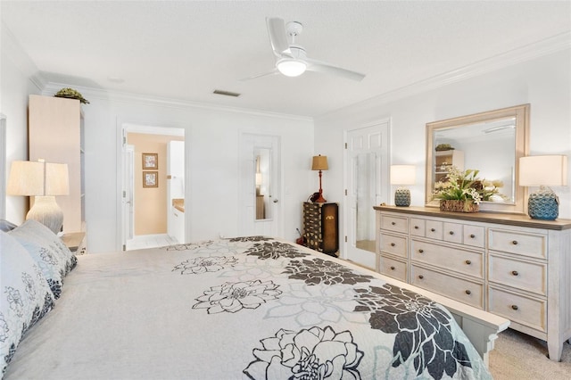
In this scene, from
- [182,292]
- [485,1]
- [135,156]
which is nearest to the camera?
[182,292]

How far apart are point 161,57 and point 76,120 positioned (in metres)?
1.17

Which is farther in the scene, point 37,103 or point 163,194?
point 163,194

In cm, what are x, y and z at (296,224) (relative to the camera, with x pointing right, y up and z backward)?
(21, -63, -546)

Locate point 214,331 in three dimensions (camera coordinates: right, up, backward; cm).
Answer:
(-25, -50, -104)

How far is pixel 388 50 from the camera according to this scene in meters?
2.72

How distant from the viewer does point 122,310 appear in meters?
1.20

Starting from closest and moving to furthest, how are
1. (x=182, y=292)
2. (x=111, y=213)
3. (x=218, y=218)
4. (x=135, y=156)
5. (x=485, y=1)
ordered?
(x=182, y=292)
(x=485, y=1)
(x=111, y=213)
(x=218, y=218)
(x=135, y=156)

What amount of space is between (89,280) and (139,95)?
3199 millimetres

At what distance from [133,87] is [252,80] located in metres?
1.56

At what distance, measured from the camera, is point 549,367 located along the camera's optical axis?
2066mm

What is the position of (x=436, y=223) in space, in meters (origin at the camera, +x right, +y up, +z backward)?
(1.51, -0.33, -2.95)

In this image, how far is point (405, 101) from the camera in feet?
12.5

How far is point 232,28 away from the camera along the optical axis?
7.65 ft

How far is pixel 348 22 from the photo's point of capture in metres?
2.25

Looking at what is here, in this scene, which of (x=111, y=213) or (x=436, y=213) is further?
(x=111, y=213)

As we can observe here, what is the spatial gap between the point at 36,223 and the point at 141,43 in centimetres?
171

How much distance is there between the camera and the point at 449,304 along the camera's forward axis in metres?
1.43

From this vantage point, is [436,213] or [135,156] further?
[135,156]

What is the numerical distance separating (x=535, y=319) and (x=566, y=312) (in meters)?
0.21

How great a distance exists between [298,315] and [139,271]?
1.08 m

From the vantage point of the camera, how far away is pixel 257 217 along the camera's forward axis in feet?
16.9

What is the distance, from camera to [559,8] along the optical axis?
2.07 metres
